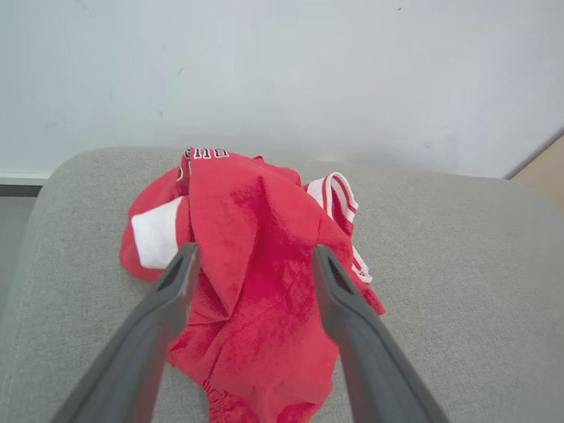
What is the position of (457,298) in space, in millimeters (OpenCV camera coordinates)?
(185, 93, 308)

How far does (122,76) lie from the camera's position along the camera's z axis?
1.572ft

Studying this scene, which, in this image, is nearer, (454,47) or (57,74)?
(57,74)

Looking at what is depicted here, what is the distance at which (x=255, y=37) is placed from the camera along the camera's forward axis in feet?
1.601

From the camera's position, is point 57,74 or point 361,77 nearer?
point 57,74

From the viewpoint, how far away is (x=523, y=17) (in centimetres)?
54.9

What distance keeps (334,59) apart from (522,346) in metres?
0.508

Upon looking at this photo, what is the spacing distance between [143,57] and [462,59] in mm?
590

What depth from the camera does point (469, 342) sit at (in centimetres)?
27.7

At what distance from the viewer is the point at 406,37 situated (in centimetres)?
53.9

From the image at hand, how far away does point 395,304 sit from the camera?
0.278 meters

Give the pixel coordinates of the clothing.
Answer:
(260,293)

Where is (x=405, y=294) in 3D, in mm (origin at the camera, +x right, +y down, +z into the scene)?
(123, 83, 289)

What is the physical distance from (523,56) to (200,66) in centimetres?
64.0

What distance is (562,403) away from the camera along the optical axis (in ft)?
0.862

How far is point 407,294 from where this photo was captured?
0.290 m

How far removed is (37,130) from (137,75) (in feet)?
0.747
